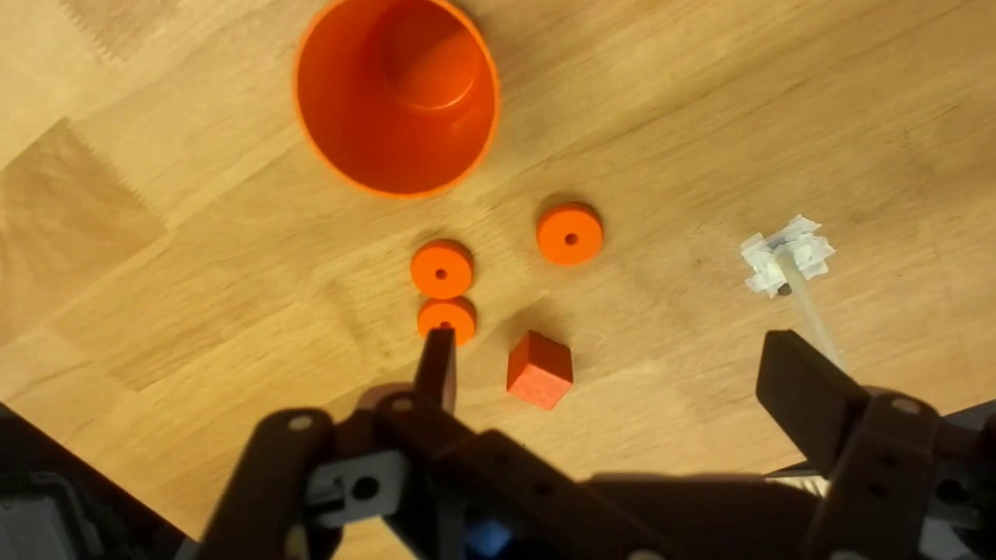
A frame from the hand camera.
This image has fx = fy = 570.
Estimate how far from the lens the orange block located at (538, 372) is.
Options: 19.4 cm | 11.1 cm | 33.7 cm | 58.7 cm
33.7 cm

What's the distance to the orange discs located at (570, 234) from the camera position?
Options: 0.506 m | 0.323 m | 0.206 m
0.323 m

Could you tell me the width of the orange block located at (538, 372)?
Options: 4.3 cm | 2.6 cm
4.3 cm

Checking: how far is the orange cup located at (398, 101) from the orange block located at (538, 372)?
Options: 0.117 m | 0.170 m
0.170 m

